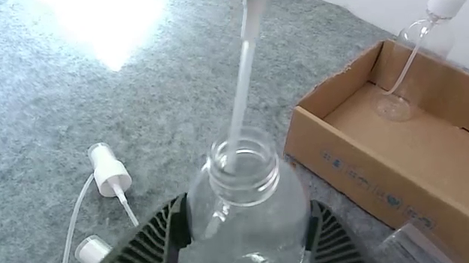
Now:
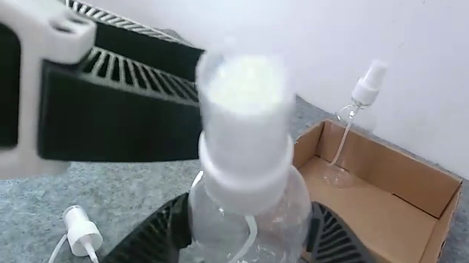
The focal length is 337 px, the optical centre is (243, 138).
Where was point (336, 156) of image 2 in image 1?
[396, 84]
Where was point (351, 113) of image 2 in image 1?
[424, 30]
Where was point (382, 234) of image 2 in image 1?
[446, 176]
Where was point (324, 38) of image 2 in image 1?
out of view
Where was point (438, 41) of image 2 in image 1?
out of view
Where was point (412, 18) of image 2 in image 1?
out of view
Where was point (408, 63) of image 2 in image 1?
out of view
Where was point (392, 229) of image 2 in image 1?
[457, 171]
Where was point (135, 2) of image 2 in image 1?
out of view
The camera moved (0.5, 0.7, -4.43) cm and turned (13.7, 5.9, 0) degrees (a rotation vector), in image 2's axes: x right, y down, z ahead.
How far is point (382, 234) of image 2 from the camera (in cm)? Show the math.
In image 1: (446, 176)
Lens distortion: small
Without the rotation = (446, 176) rotated by (-13.7, -5.9, 0) degrees = (411, 257)
Parallax in x = 411 - 382 = 29 px
Pixels from centre = 411 - 243 = 168 px
Depth = (focal length * move right - pixels from centre * move ahead) / parallax = (337 * 0.5 - 168 * (-4.43)) / 29 = (168.5 - (-744.24)) / 29 = 912.74 / 29 = 31.5 cm
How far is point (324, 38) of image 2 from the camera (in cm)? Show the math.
In image 1: out of view, so can't triangulate
Depth by eye: about 49.7 cm
